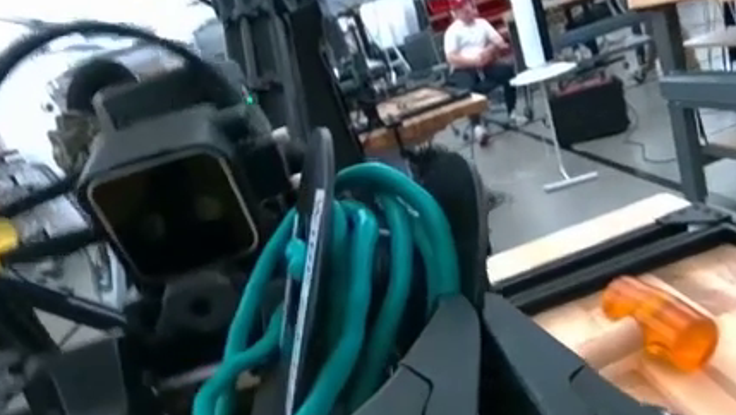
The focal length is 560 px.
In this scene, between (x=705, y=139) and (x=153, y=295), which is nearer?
(x=153, y=295)

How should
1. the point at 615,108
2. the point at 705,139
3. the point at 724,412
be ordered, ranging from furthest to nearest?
the point at 615,108
the point at 705,139
the point at 724,412

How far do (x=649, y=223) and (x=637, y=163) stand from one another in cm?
280.3

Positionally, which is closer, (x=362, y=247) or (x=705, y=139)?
(x=362, y=247)

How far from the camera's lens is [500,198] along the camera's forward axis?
11.112 feet

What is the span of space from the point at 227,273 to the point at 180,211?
0.027 m

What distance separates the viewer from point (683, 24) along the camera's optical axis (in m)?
1.787

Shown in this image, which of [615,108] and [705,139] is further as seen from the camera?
[615,108]

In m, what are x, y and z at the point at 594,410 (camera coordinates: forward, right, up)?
(0.060, 0.026, -0.023)

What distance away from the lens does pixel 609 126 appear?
3.799 metres

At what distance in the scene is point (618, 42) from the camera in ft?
15.437

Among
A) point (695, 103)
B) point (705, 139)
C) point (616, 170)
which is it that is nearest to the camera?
point (695, 103)

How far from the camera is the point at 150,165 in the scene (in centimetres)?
17.9

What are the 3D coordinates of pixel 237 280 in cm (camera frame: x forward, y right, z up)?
(19.9, -4.5, -2.6)

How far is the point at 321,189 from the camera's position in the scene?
0.117 m

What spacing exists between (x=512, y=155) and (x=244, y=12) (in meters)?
4.010

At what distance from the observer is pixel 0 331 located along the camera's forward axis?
1.775ft

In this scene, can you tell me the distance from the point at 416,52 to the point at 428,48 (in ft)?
0.336

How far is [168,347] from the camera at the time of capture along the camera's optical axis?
189 millimetres

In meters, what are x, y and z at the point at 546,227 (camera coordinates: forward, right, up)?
(2.748, 0.907, -0.099)

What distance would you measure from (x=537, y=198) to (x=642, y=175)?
58.0 centimetres

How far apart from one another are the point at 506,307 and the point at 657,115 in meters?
4.347

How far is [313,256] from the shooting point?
11.4 centimetres
